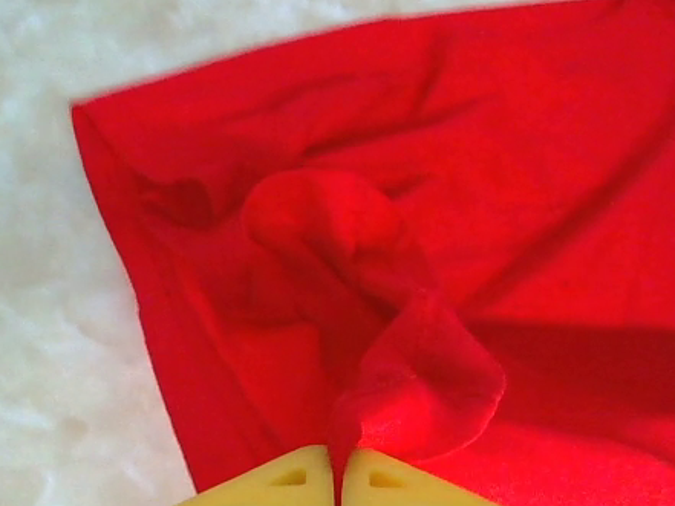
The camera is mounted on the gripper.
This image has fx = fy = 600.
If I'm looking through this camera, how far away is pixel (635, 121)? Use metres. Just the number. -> 0.401
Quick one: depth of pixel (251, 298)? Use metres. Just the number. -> 0.269
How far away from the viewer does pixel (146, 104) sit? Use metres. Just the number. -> 0.321
